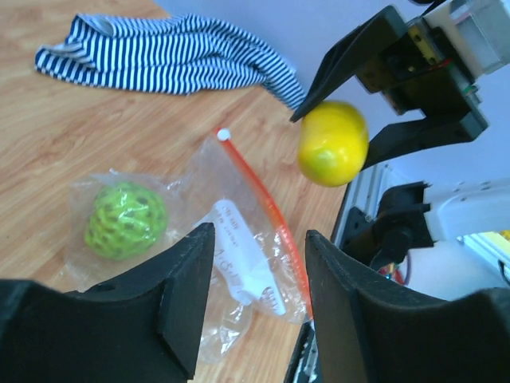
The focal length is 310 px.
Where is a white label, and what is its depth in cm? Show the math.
Pixel: (240, 258)
Edge pixels: (212, 210), (267, 309)
Span in the image = sqrt((267 - 212)^2 + (309 - 210)^2) = 113 px
Physical span ≈ 11.5 cm
Depth = focal length * physical span / span in the image = 310 * 11.5 / 113 = 31.5 cm
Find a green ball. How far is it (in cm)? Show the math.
Pixel: (128, 221)
Edge pixels: (117, 259), (139, 184)
Span in the image = sqrt((139 - 117)^2 + (259 - 184)^2) = 78 px
Physical span ≈ 7.5 cm
Depth = focal length * physical span / span in the image = 310 * 7.5 / 78 = 29.8 cm
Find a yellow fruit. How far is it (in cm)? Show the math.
Pixel: (333, 137)
Edge pixels: (300, 139), (368, 148)
Span in the image = sqrt((368 - 300)^2 + (148 - 139)^2) = 69 px
Physical span ≈ 6.0 cm
Depth = focal length * physical span / span in the image = 310 * 6.0 / 69 = 27.0 cm
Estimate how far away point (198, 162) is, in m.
0.451
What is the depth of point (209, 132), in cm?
50.0
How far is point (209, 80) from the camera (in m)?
0.546
